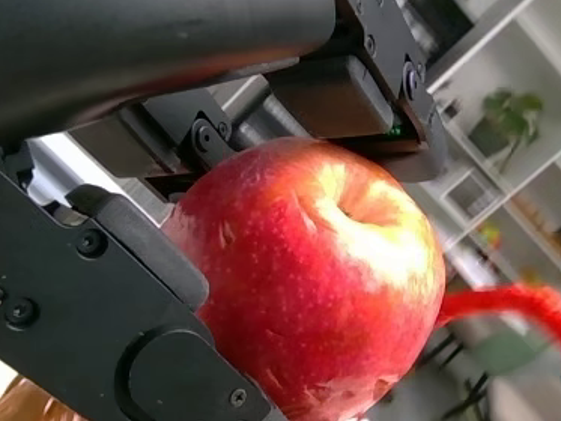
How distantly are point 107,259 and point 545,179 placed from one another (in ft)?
12.762

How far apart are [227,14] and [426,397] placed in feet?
11.091

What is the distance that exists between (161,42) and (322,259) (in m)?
0.063

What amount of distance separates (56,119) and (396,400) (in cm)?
301.6

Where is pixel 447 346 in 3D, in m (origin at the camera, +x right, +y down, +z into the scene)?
(1.029, 0.839, 3.602)

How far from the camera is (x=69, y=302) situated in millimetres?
88

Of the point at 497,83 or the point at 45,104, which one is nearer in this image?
the point at 45,104

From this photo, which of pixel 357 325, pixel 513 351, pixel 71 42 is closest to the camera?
pixel 71 42

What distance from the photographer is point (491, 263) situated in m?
3.698

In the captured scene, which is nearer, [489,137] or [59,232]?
[59,232]

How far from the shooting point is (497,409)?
8.641 ft

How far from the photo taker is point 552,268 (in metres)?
3.695

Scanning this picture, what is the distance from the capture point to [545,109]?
344.2cm

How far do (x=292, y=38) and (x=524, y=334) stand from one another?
3341 millimetres

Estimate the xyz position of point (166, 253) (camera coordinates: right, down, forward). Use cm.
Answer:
(-1.8, 0.7, 9.7)

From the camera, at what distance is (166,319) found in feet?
0.317

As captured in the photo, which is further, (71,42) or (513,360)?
(513,360)

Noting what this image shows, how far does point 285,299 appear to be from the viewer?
123 mm

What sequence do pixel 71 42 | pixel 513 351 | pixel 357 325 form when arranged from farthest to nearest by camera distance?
pixel 513 351
pixel 357 325
pixel 71 42

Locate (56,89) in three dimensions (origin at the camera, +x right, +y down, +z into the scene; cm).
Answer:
(-2.6, -1.4, 7.0)

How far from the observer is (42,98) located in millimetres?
70

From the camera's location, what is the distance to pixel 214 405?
0.334 ft

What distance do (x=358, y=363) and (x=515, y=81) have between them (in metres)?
3.645
